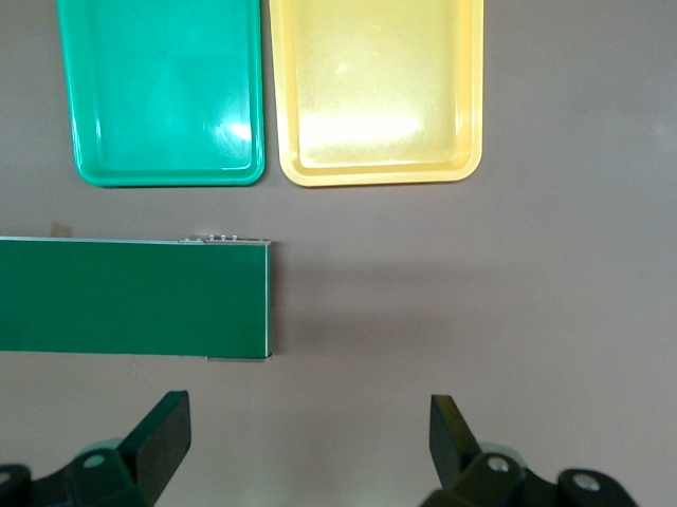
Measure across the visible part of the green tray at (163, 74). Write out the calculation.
Real size ~ 25.1 cm
Edges: (67, 93), (261, 91)
Size in pixels = sqrt((261 - 67)**2 + (93 - 91)**2) = 194 px
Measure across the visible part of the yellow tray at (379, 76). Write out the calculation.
Real size ~ 26.7 cm
Edges: (276, 92), (481, 92)
Size in pixels = 481 - 276 = 205 px
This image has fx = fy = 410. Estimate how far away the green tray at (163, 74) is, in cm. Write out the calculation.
Depth = focal length * real size / size in pixels = 410 * 25.1 / 194 = 53.0 cm
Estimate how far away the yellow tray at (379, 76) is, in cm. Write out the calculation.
Depth = focal length * real size / size in pixels = 410 * 26.7 / 205 = 53.4 cm
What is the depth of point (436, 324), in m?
0.595
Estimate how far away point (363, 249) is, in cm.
57.8
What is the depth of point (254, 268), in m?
0.520
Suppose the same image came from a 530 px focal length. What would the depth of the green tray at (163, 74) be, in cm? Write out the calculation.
Depth = focal length * real size / size in pixels = 530 * 25.1 / 194 = 68.6 cm
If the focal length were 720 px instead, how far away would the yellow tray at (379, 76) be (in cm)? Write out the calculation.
Depth = focal length * real size / size in pixels = 720 * 26.7 / 205 = 93.8 cm
